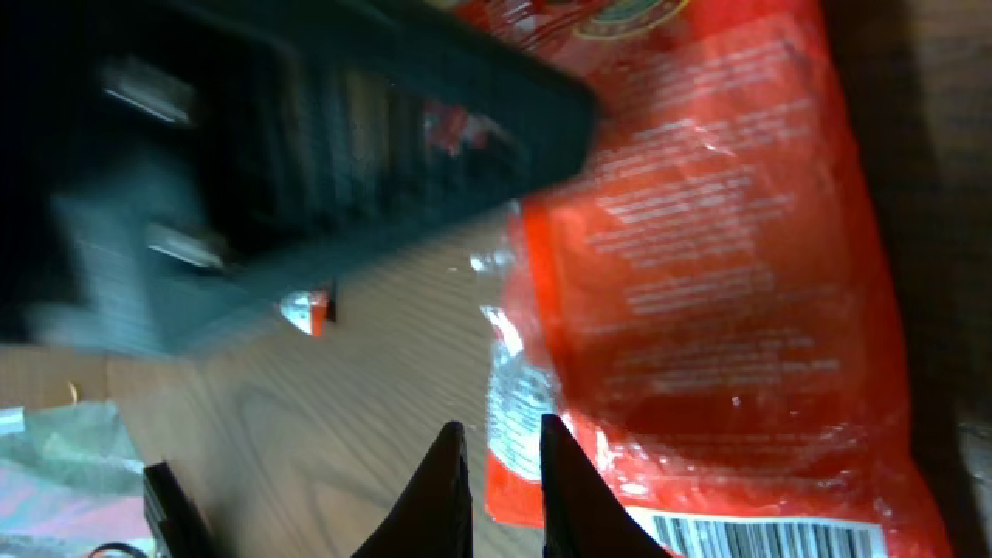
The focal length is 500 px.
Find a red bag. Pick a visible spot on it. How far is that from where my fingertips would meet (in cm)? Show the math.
Where the fingertips would meet: pixel (490, 461), depth ≈ 9.5 cm
Red bag: pixel (701, 301), depth ≈ 9.5 cm
Ahead = object depth - fingertip depth = 9.5 - 9.5 = 0.0 cm
Right of the fingertips ≈ 4.0 cm
Down from the fingertips ≈ -3.0 cm
Straight-line distance = √(ahead² + right² + down²) = √(0.0² + 4.0² + (-3.0)²) = 5.0 cm
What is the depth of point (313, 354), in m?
0.27
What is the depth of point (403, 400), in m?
0.22
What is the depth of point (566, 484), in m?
0.07
